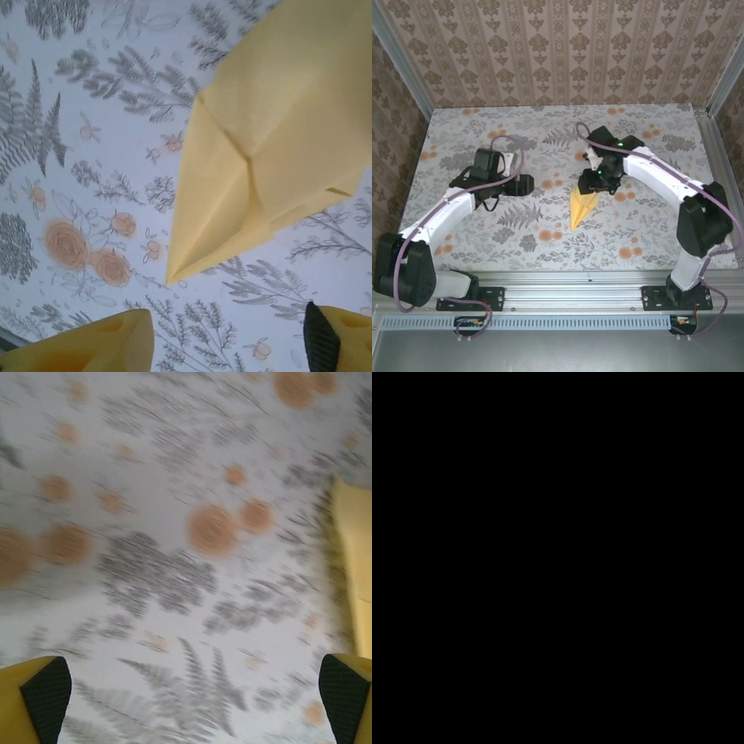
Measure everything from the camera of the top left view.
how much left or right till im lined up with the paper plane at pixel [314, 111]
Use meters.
right by 0.040 meters
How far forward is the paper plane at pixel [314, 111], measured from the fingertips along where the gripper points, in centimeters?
approximately 9.2 centimeters
